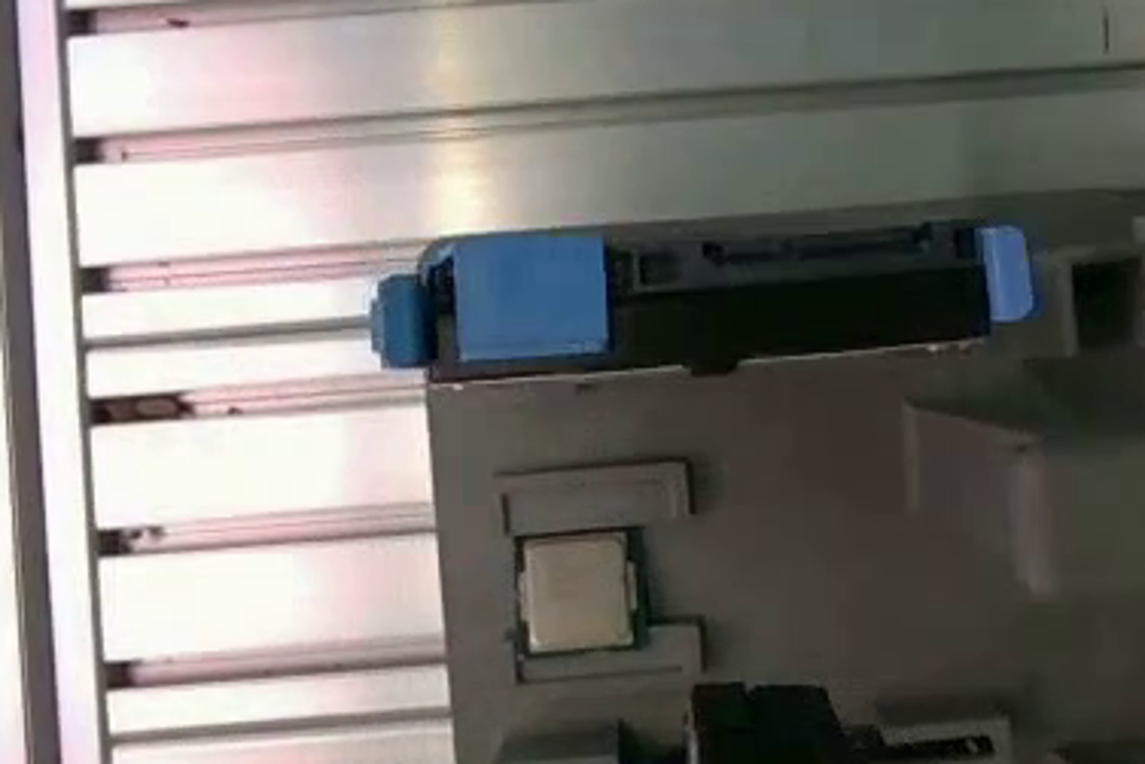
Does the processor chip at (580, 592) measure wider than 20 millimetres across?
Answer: yep
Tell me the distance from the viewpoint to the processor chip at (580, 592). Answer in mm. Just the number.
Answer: 349
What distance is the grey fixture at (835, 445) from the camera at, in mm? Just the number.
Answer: 363
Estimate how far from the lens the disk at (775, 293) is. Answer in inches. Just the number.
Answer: 8.5
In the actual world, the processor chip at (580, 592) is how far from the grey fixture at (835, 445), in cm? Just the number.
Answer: 8.7
